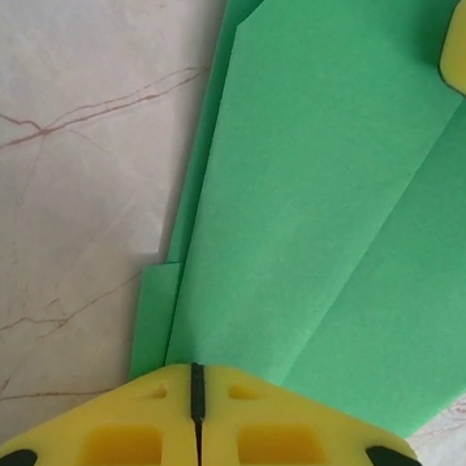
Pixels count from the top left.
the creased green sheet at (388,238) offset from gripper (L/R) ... right 4 cm
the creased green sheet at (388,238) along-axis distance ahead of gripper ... 3 cm
